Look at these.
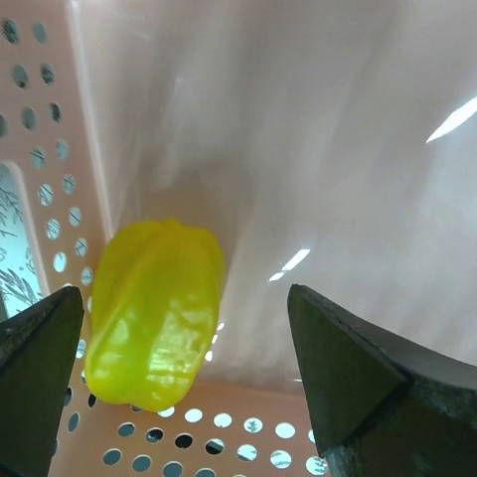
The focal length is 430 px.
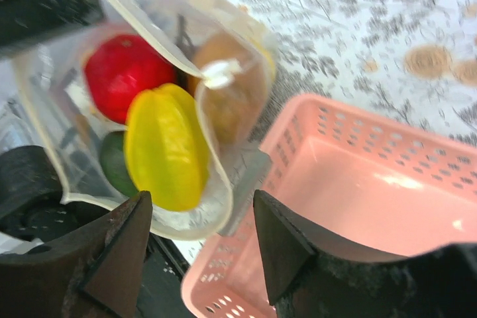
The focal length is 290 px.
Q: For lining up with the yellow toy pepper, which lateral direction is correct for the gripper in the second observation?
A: left
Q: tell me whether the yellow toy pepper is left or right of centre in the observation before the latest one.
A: left
